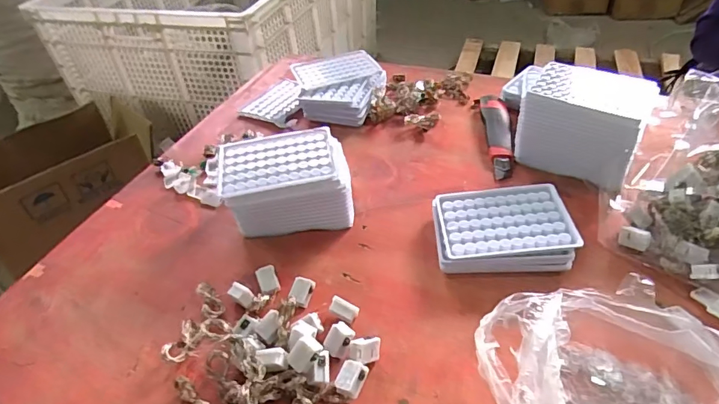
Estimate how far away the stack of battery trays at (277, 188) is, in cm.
54.1
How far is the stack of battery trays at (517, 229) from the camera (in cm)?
49.3
